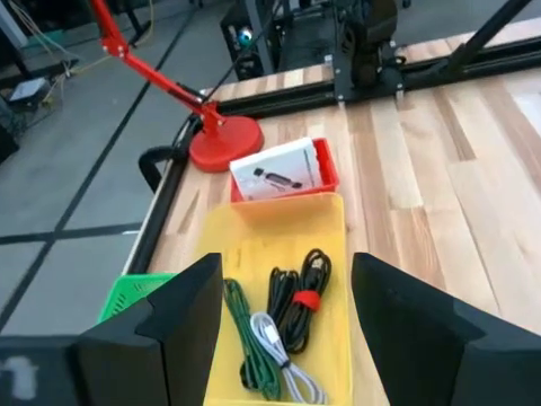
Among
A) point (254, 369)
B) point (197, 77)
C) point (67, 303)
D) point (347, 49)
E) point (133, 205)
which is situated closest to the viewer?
point (254, 369)

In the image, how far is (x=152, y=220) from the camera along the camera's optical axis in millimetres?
610

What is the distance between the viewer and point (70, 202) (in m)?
2.316

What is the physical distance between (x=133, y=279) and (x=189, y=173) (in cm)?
28.2

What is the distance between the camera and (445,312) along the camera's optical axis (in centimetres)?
7.0

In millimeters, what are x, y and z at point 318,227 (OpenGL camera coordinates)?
(67, -34, -515)

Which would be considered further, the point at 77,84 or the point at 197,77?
the point at 77,84

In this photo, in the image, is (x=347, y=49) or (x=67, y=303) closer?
(x=347, y=49)

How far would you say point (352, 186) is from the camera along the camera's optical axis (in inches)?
22.35

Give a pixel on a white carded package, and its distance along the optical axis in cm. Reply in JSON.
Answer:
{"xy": [275, 175], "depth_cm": 51.9}

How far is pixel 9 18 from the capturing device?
4116mm

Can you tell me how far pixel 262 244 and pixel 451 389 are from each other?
1.540 feet

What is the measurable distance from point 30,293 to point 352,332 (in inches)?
75.87

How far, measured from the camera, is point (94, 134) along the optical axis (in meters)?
2.936

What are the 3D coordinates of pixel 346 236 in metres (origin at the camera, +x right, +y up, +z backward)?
(0.103, -0.045, -0.502)

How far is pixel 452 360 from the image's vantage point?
6.2 cm

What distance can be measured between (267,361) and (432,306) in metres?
0.329

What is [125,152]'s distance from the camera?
2603 millimetres
